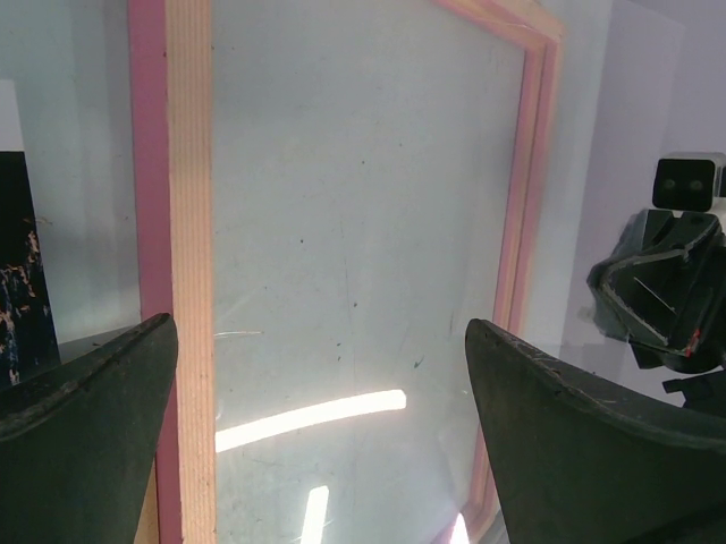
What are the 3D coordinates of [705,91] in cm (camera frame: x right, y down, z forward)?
(37.3, -19.8, 55.6)

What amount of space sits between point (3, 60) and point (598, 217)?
24.67 inches

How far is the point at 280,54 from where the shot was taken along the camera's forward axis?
0.186 metres

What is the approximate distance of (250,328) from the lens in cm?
19.9

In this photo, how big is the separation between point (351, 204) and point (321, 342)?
0.228ft

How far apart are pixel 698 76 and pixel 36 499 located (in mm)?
688

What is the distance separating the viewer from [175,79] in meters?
0.140

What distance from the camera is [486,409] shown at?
13.3cm

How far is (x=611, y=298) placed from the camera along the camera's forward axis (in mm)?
314

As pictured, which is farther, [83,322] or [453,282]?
[453,282]

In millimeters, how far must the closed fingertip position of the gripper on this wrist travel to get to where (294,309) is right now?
74

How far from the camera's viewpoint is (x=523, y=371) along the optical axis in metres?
0.108

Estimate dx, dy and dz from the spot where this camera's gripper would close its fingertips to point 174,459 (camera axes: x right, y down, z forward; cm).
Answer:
(-5.8, 5.1, 2.4)

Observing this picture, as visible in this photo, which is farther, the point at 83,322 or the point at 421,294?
the point at 421,294

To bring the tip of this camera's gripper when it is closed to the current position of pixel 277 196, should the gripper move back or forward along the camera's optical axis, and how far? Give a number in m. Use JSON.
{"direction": "forward", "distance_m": 0.049}

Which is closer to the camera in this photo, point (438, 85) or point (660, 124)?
point (438, 85)

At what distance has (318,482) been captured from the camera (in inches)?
10.30

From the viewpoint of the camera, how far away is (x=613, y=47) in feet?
1.846

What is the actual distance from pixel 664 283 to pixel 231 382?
11.94 inches

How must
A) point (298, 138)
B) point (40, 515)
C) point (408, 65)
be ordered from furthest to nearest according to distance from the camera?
point (408, 65), point (298, 138), point (40, 515)

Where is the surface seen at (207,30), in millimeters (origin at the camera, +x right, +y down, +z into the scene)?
(-49, -75, 148)

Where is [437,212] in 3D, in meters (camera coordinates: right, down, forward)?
(0.046, -0.037, 0.309)

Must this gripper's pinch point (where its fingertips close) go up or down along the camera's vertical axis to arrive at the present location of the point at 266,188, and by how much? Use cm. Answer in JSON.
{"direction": "up", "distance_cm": 5.2}

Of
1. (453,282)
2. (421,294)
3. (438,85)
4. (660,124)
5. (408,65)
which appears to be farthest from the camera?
(660,124)

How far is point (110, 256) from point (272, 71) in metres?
0.092

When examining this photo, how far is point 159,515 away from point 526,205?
0.345 meters

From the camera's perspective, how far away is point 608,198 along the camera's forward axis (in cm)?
60.6
